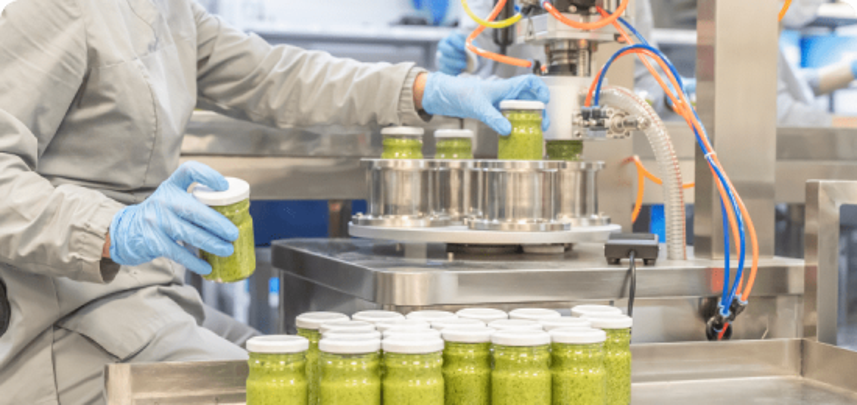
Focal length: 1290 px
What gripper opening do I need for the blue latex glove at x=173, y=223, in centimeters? about 11.6 cm
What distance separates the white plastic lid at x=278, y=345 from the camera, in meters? about 1.321 m
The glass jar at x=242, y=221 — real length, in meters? about 0.121 m
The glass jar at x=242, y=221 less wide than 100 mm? yes
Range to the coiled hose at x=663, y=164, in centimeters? about 178.2 cm
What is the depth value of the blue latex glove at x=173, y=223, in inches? about 62.5 in
